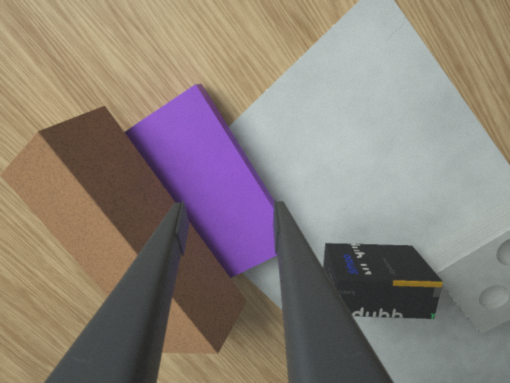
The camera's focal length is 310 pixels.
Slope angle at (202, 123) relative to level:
0 degrees
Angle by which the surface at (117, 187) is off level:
65 degrees
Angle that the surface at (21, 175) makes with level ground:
25 degrees
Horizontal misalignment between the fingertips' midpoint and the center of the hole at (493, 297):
21.4 cm
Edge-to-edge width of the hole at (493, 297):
2.2 cm
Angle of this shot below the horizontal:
70 degrees
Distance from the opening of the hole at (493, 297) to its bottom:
0.7 cm
